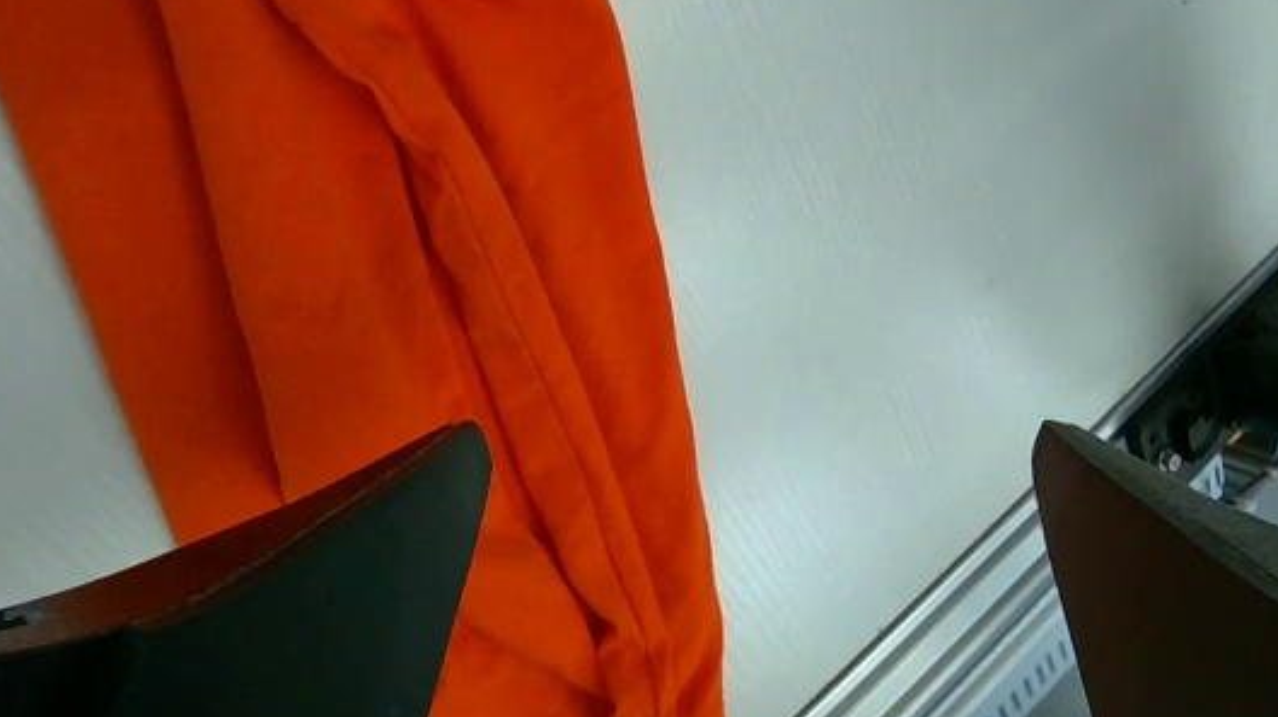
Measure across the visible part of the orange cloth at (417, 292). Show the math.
Physical size ≈ 17.1 cm
Endpoints: (94, 327), (661, 266)
Apparent size = √((661 - 94)² + (327 - 266)²) = 570 px
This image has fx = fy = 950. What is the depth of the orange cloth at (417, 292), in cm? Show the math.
Depth = focal length · physical size / apparent size = 950 · 17.1 / 570 = 28.5 cm
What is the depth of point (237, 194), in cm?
25.8
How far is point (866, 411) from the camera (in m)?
0.432
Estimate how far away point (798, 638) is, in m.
0.440
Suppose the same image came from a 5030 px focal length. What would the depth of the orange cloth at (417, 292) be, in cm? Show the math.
Depth = focal length · physical size / apparent size = 5030 · 17.1 / 570 = 150.9 cm
